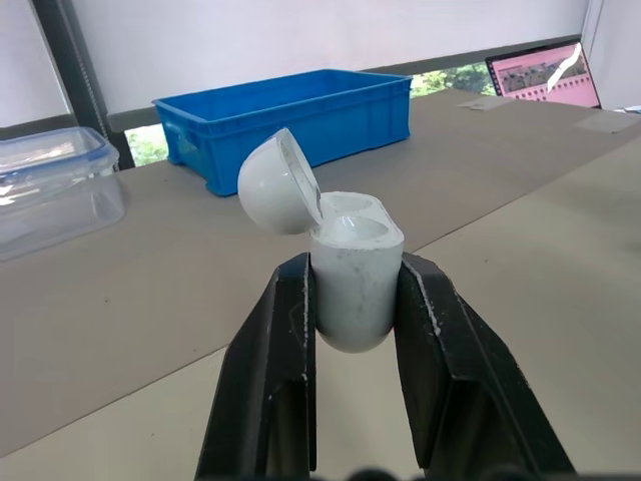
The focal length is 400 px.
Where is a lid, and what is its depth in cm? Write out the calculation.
Pixel: (278, 192)
Opposite edges: (257, 148), (299, 232)
Size in the image = sqrt((299 - 257)^2 + (232 - 148)^2) = 94 px
True size ≈ 2.0 cm
Depth = focal length * true size / size in the image = 400 * 2.0 / 94 = 8.5 cm
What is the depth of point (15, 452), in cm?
18.7
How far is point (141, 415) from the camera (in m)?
0.198
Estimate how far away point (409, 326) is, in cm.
7.6
